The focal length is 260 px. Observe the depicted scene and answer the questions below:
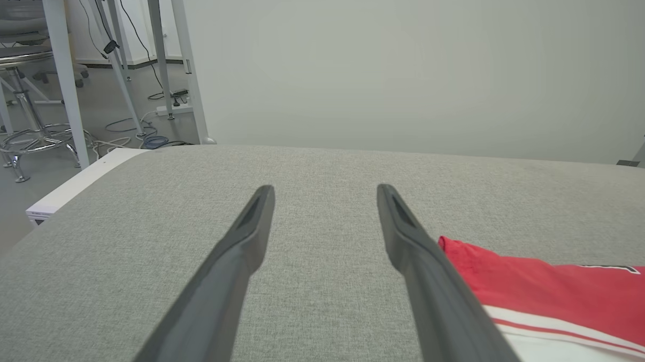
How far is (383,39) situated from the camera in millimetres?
569

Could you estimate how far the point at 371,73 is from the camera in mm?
612

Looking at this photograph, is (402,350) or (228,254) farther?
(402,350)

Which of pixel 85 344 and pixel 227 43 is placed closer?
pixel 85 344

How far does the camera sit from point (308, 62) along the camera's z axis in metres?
0.61

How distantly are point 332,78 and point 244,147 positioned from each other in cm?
29.2

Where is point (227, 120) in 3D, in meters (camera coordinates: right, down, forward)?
(-0.264, -0.170, 0.717)

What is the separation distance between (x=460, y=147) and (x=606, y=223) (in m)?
0.41

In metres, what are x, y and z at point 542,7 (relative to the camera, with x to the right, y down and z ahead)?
(0.447, -0.354, 0.506)

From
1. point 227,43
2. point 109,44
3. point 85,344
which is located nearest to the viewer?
point 85,344

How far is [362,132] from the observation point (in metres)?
0.70

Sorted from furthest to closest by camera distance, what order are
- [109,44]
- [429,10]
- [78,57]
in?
[78,57], [109,44], [429,10]

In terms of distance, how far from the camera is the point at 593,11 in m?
0.50

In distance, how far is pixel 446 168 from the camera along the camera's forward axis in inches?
16.48

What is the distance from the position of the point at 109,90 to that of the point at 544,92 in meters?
2.62

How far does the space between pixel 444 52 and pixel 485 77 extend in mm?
117

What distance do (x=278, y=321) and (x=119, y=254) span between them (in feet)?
0.58

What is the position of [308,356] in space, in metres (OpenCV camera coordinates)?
(-0.010, 0.127, 0.188)

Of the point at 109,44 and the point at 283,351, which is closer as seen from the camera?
the point at 283,351

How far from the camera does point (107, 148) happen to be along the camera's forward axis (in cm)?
119.6

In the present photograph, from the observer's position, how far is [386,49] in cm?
57.9

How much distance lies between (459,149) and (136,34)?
3.13m

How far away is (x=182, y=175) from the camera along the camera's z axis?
1.222 feet
